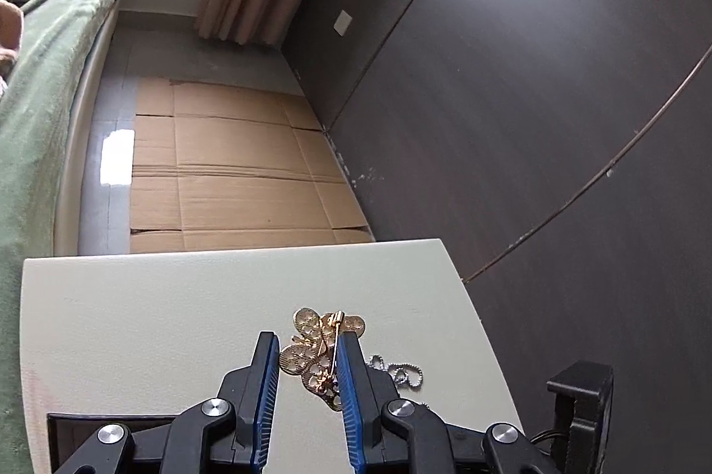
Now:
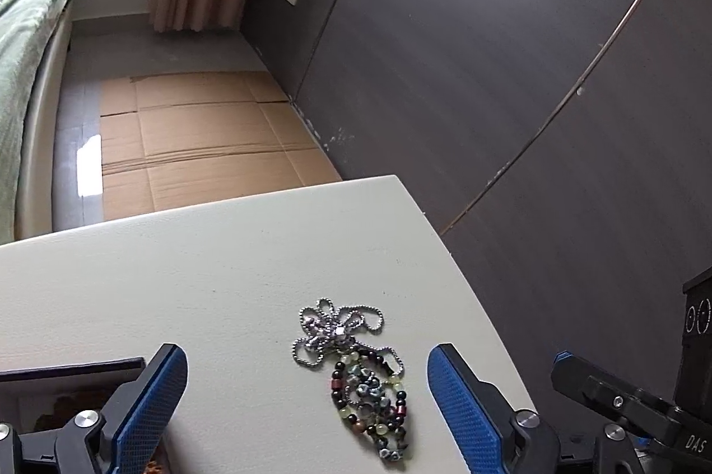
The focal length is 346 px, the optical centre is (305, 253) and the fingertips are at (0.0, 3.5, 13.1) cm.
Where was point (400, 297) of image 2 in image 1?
[434, 358]
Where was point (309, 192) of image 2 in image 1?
[359, 249]
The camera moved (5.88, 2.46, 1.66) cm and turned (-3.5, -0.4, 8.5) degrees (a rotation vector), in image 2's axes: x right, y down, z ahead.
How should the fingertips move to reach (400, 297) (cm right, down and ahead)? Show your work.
Same point in image 1: (434, 358)
Lens distortion: too large to triangulate
Estimated depth ~ 30.1 cm
Right of the camera ~ 8.6 cm
Down from the camera ~ 4.0 cm
From the fingertips = (right, down, depth) - fingertips = (8.6, 4.0, 30.1) - (0.0, 3.5, 13.1) = (8.6, 0.5, 17.0) cm
Between the fingers? no
